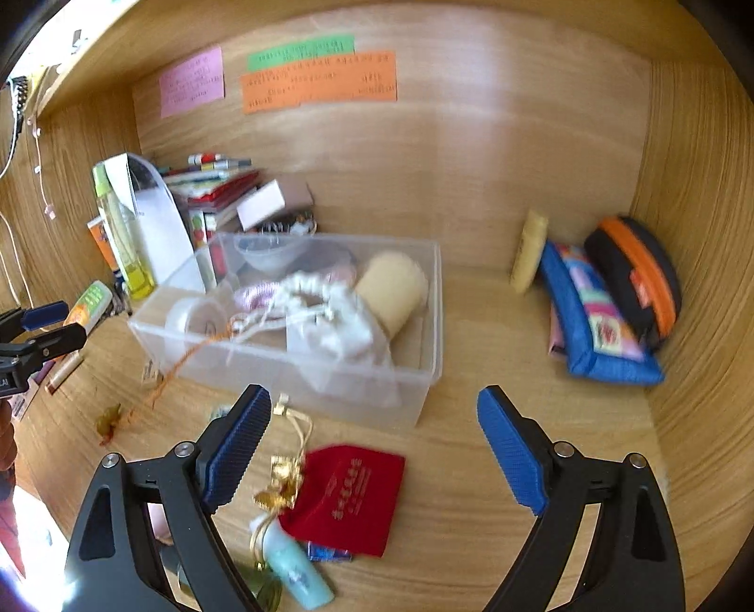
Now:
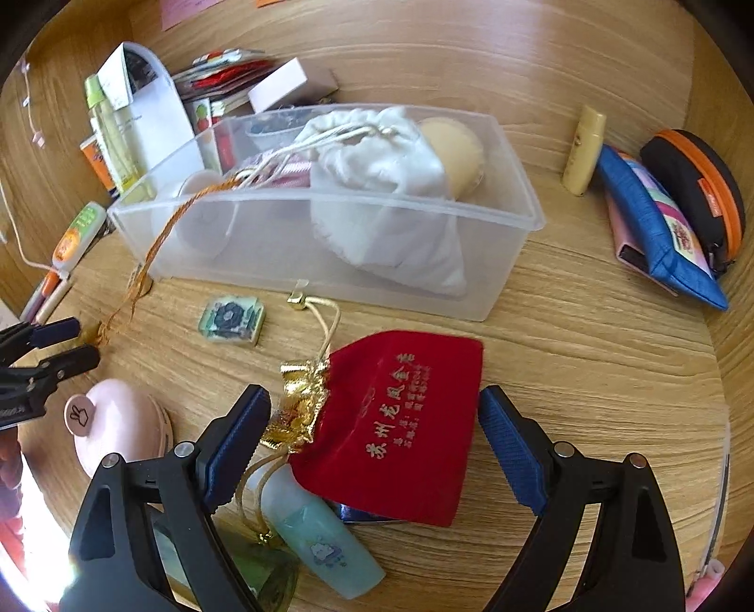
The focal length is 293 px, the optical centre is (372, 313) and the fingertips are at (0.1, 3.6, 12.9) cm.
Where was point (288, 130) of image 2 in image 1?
[269, 252]
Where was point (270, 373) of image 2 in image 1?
[262, 462]
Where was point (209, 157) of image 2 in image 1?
[205, 264]
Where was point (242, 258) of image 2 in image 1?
[239, 378]
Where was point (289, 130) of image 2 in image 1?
[270, 252]
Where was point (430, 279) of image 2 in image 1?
[372, 400]
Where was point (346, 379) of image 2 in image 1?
[316, 472]
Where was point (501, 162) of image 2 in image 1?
[431, 302]
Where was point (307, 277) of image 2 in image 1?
[287, 393]
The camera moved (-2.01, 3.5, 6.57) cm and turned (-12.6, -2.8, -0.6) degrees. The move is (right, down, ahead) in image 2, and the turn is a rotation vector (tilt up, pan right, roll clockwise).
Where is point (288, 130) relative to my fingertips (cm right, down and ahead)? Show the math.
In image 1: (269, 252)
Lens distortion: too large to triangulate
Depth by eye ≈ 22.9 cm
Right of the camera ≈ -8.0 cm
Down from the camera ≈ -17.3 cm
Offset = (right, down, depth) - fingertips = (-8.0, -17.3, 22.9) - (0.1, 3.6, 12.9) = (-8.1, -20.9, 10.0) cm
Would the fingertips close on that exact spot? no
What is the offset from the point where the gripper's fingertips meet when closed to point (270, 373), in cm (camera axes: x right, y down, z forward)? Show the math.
In image 1: (262, 462)
Lens distortion: too large to triangulate
Depth by eye ≈ 14.4 cm
Right of the camera ≈ -5.3 cm
Down from the camera ≈ 3.1 cm
Offset = (right, down, depth) - fingertips = (-5.3, 3.1, 14.4) - (0.1, 3.6, 12.9) = (-5.4, -0.5, 1.5) cm
Would the fingertips close on that exact spot? no
